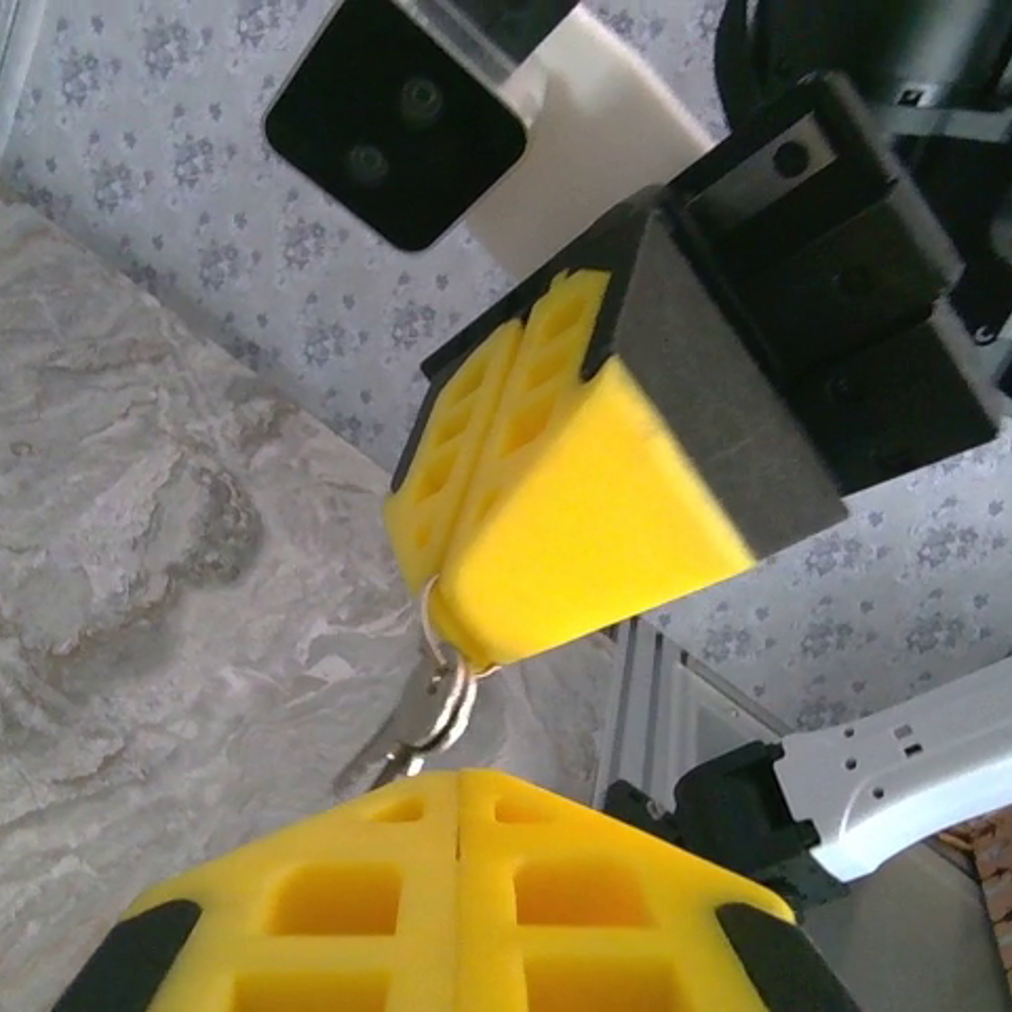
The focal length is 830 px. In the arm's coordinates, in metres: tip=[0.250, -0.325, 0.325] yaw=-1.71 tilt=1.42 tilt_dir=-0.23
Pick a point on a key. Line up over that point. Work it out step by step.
Key: at (431, 707)
Where the gripper would land: below the image
Error right in the image ≈ -0.002 m
Error up in the image ≈ 0.019 m
Image right, in the arm's axes = (cos(yaw), sin(yaw)) = (cos(-1.71), sin(-1.71)) = (-0.139, -0.990)
Image up, in the arm's axes = (-sin(yaw), cos(yaw)) = (0.990, -0.139)
Move = error right · image right + error up · image up = -0.002 · (-0.139, -0.990) + 0.019 · (0.990, -0.139) = (0.019, -0.001) m
Target = tip + move = (0.250, -0.325) + (0.019, -0.001) = (0.269, -0.326) m
Length of the move = √(0.019² + (-0.001)²) = 0.019 m
Lined up before moving (within 0.02 m)? 0.019 < 0.02, so yes
